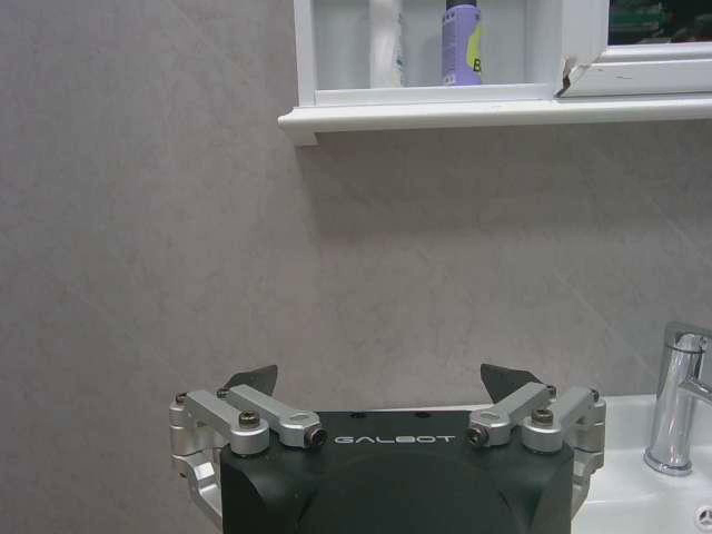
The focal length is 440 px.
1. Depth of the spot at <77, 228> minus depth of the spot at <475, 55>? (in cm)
7.8
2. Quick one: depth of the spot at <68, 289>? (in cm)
57.4
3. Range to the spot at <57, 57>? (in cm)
53.4
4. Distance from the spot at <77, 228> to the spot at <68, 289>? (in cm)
8.3
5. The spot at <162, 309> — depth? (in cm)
58.2
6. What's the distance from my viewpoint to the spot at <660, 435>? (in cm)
54.9
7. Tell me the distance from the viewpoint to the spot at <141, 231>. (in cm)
56.7
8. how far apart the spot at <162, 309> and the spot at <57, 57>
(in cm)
34.1
